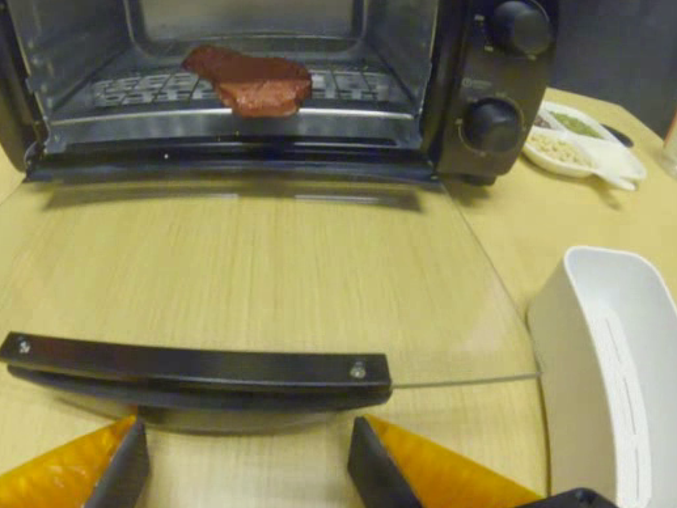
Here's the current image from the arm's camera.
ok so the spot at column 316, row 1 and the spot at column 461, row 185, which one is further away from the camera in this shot The spot at column 316, row 1
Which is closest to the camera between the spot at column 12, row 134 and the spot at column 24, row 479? The spot at column 24, row 479
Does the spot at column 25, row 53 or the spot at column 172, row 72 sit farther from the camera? The spot at column 172, row 72
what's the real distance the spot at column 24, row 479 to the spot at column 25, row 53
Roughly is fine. Roughly 26 centimeters
